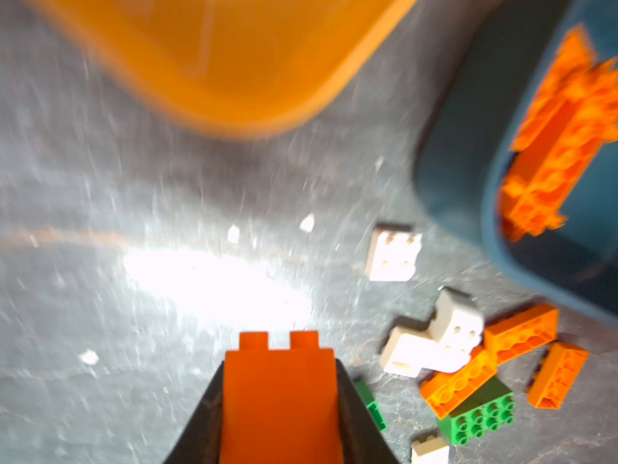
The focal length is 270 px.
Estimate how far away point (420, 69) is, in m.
0.165
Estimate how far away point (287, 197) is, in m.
0.169
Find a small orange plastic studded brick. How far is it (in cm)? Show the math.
Position in the image: (562, 365)
Endpoints: (538, 408), (572, 345)
Size in pixels = sqrt((572 - 538)^2 + (408 - 345)^2) = 72 px
Real size: about 7.0 cm
Depth = focal length * real size / size in pixels = 270 * 7.0 / 72 = 26.2 cm
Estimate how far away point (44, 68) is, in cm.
12.7
